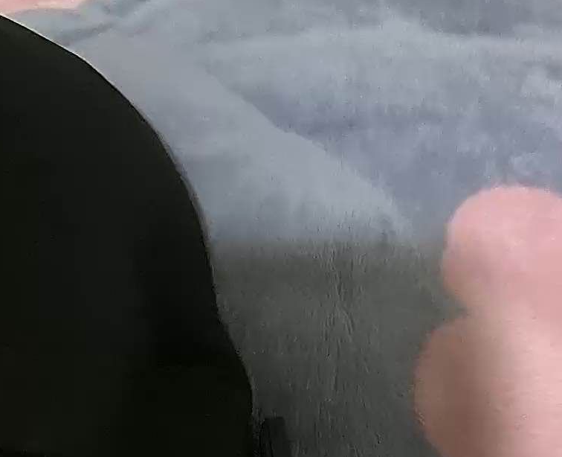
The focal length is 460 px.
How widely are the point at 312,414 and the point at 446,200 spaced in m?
0.081

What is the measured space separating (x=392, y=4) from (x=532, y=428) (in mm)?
192

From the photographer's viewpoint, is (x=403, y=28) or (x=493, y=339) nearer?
(x=493, y=339)

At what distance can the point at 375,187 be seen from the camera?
0.151m

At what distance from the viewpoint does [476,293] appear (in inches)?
4.98

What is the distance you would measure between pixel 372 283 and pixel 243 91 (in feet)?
0.338

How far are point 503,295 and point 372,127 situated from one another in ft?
0.249

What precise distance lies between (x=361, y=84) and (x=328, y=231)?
0.071m

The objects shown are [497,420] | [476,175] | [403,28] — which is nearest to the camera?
[497,420]

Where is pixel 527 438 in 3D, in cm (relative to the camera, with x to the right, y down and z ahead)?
(7.0, 5.4, 10.3)

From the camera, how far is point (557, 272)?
12.8 cm

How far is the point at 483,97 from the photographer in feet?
0.548

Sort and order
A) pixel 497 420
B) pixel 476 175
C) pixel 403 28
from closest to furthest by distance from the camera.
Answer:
pixel 497 420 < pixel 476 175 < pixel 403 28

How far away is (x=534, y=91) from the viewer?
0.169 metres

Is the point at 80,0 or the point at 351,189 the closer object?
the point at 351,189

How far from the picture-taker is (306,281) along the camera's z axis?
0.135 m

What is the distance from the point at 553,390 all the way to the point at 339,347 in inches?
2.62

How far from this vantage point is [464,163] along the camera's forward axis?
0.152 meters

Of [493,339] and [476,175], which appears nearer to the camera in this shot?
[493,339]

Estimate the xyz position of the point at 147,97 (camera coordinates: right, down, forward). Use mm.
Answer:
(-59, -62, 197)

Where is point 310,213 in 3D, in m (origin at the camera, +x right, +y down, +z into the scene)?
(0.009, -0.005, 0.146)

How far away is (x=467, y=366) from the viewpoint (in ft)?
0.380

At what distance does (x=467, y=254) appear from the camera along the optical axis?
0.438 ft
